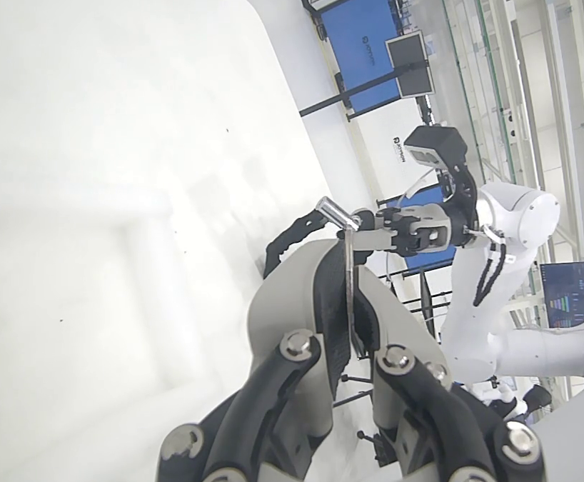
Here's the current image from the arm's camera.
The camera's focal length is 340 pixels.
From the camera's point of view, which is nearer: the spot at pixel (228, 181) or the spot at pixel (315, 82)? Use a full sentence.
Looking at the spot at pixel (228, 181) and the spot at pixel (315, 82), what sits nearer the lens is the spot at pixel (228, 181).
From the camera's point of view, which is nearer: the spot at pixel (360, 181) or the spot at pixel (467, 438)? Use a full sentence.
Looking at the spot at pixel (360, 181) and the spot at pixel (467, 438), what sits nearer the lens is the spot at pixel (467, 438).
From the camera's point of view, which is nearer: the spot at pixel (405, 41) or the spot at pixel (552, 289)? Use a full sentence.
Looking at the spot at pixel (405, 41) and the spot at pixel (552, 289), what sits nearer the lens is the spot at pixel (405, 41).
